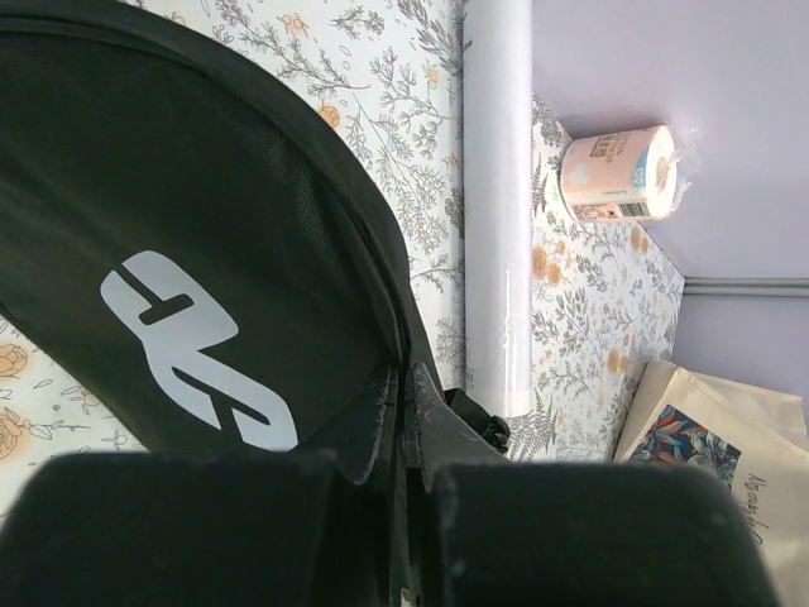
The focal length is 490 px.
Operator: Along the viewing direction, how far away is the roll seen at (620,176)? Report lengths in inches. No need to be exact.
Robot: 22 in.
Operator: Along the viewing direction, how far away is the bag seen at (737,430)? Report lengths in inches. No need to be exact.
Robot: 29 in.
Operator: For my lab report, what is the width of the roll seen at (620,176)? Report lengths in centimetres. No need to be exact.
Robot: 14 cm.
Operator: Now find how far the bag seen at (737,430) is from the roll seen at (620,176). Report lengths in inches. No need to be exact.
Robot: 18 in.
